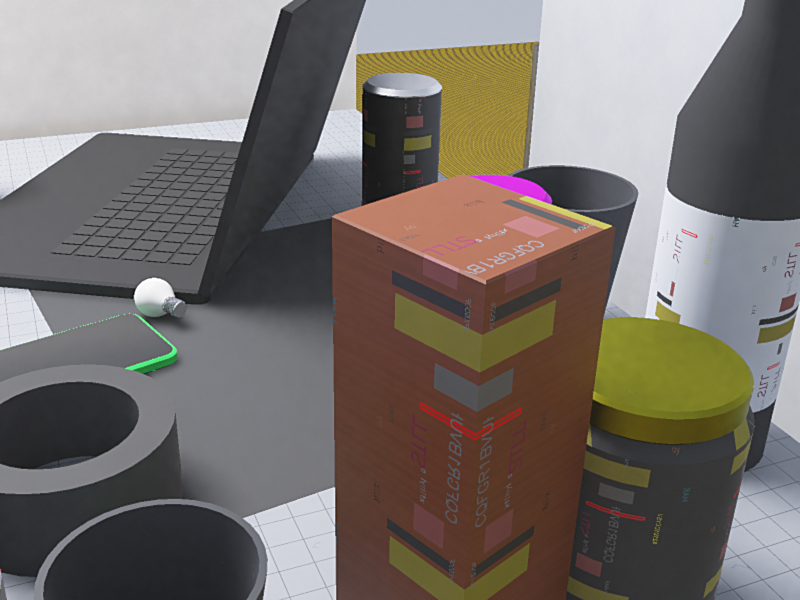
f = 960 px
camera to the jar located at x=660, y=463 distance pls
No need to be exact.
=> around 359 mm
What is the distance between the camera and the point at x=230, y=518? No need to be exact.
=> around 364 mm
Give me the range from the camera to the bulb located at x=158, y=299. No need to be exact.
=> around 654 mm
